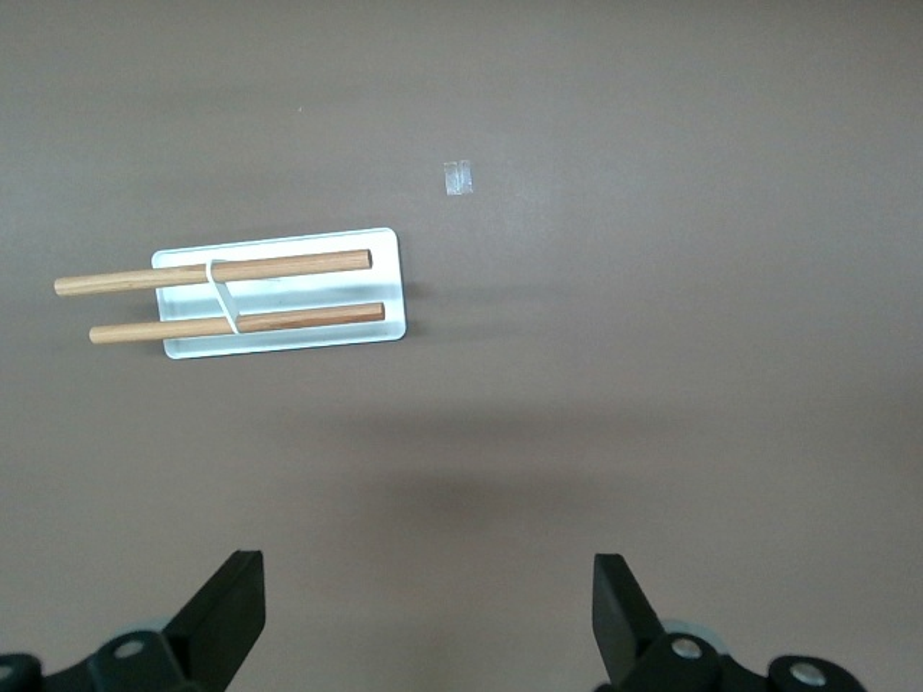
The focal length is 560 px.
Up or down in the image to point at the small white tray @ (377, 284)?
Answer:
Direction: up.
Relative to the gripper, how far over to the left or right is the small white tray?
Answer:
Just about 2.9 inches to the left.
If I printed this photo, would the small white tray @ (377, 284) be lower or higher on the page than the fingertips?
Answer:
In the photo, the small white tray @ (377, 284) appears higher than the fingertips.
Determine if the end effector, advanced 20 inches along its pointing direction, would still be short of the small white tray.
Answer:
Nope.
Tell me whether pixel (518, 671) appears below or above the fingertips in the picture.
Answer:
Pixel (518, 671) appears below the fingertips in the picture.
